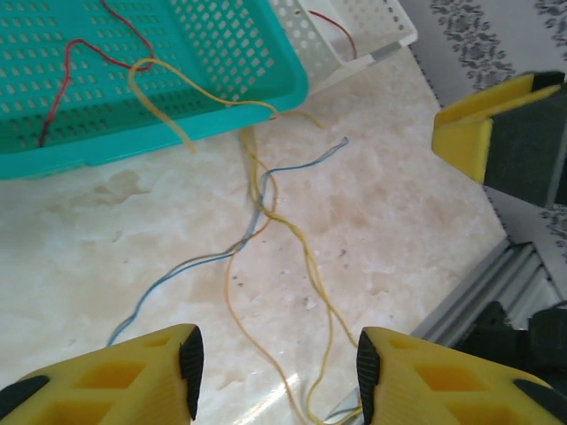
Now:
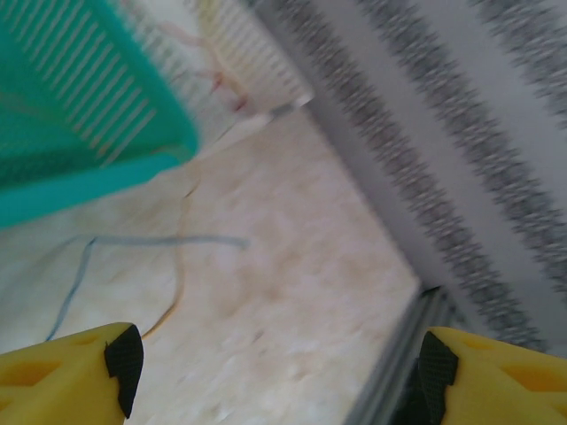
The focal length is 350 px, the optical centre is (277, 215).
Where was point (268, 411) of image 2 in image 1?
[346, 311]
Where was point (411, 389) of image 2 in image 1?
[478, 326]
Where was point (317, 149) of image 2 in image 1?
[417, 91]
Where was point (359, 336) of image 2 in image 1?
[433, 270]
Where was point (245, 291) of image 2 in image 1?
[336, 215]
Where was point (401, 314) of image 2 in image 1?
[480, 260]
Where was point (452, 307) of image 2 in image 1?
[540, 264]
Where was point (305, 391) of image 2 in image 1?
[377, 304]
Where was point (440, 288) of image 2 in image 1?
[529, 244]
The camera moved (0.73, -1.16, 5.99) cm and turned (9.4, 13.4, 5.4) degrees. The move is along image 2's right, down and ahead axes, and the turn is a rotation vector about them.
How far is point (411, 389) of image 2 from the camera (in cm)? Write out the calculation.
In image 1: (478, 326)
Lens distortion: small
Corrected for the turn = (478, 326) rotated by (-9.4, -13.4, -5.4) degrees = (400, 362)
Disparity in y = 362 - 389 = -27 px
Pixels from centre = 362 - 215 = 147 px
Depth = (focal length * move down - pixels from centre * move ahead) / disparity = (350 * (-1.16) - 147 * 5.99) / (-27) = (-406 - 880.53) / (-27) = -1286.53 / (-27) = 47.6 cm
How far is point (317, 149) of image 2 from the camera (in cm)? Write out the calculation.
In image 1: (417, 91)
Lens distortion: small
Corrected for the turn = (417, 91) rotated by (-9.4, -13.4, -5.4) degrees = (316, 150)
Disparity in x = 316 - 317 = -1 px, too small to triangulate
Estimated depth ~ 62.9 cm
